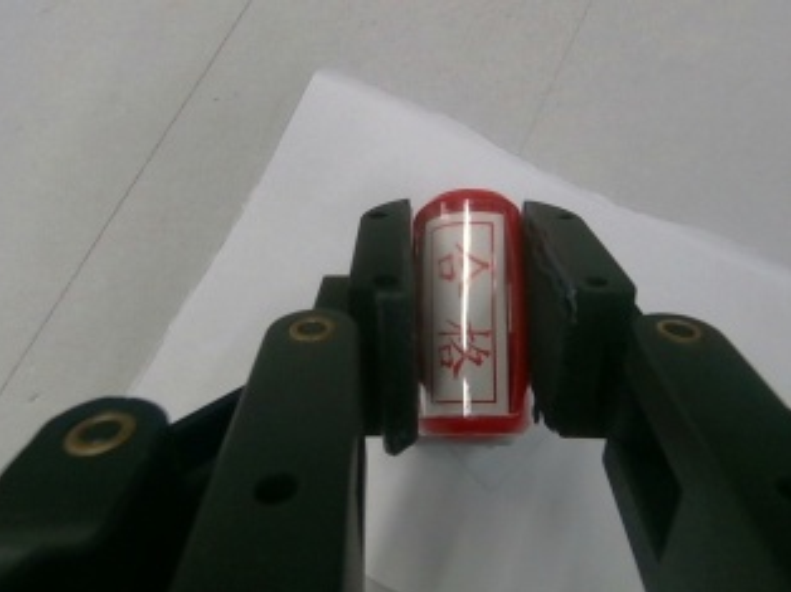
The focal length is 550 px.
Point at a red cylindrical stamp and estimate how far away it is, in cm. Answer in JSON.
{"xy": [467, 225], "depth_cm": 10.6}
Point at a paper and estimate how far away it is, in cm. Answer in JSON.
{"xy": [497, 530], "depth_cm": 12.5}
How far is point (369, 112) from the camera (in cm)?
14.9
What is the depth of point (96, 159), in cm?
14.8
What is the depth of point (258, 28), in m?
0.158
